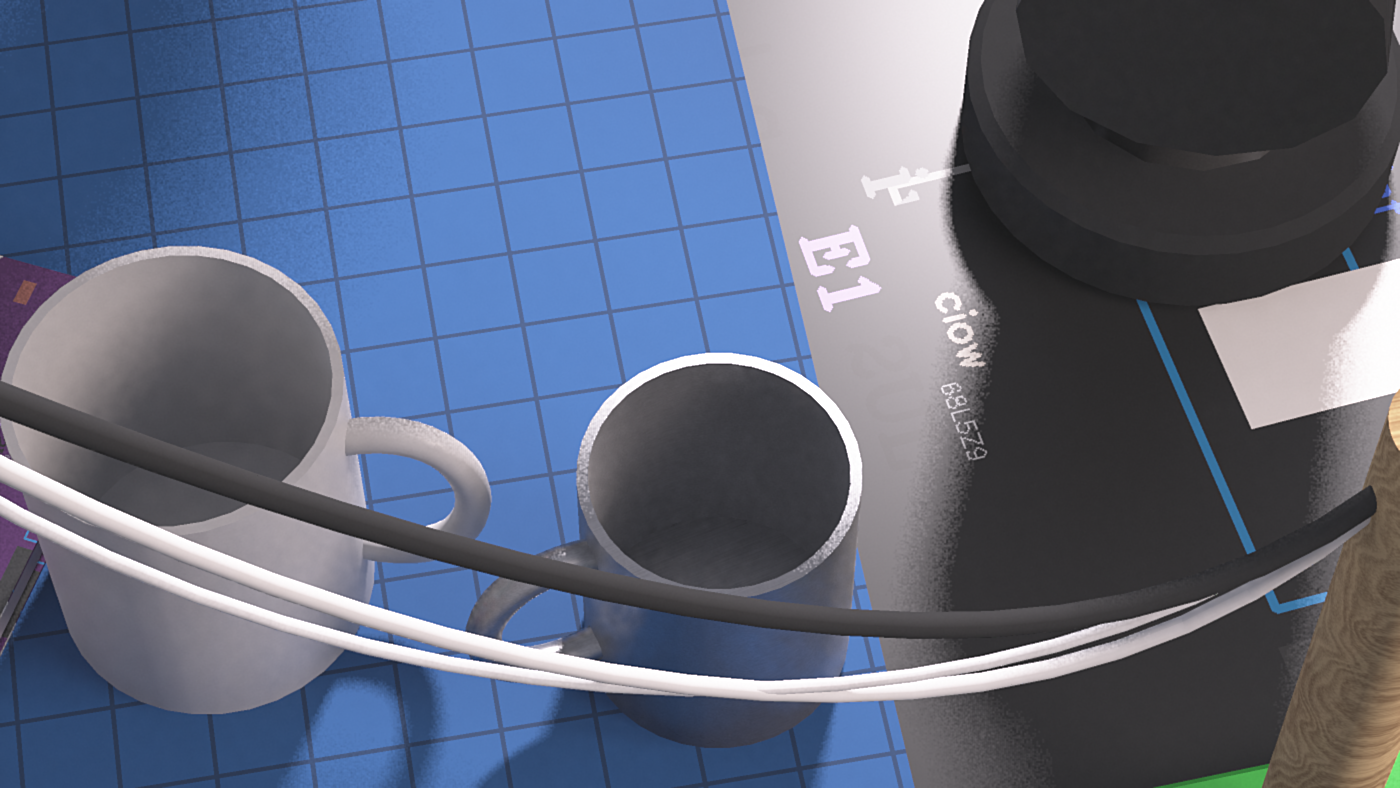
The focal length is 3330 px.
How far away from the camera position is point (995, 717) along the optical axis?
0.94 metres

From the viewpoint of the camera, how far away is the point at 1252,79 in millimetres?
925

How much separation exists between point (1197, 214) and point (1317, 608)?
12.2 cm

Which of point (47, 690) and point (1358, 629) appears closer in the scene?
point (1358, 629)

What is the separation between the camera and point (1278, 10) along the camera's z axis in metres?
0.90

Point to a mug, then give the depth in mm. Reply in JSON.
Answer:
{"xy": [709, 517], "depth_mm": 963}

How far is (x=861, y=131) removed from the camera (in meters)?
1.04

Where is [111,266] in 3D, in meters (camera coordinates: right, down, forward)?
(-0.158, -0.034, 0.893)

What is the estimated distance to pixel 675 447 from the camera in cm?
92.7

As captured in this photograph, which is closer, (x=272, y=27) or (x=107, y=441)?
(x=107, y=441)

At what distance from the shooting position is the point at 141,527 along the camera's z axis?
615 mm

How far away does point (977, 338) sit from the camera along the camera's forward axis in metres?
1.00

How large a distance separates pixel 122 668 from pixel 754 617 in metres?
0.29

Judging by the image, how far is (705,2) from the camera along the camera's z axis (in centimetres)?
106.9

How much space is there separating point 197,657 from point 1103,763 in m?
0.25

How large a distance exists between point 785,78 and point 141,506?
0.25 metres

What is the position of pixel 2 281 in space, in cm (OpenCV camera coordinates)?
(-20.8, -3.4, 99.5)

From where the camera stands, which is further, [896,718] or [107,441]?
[896,718]
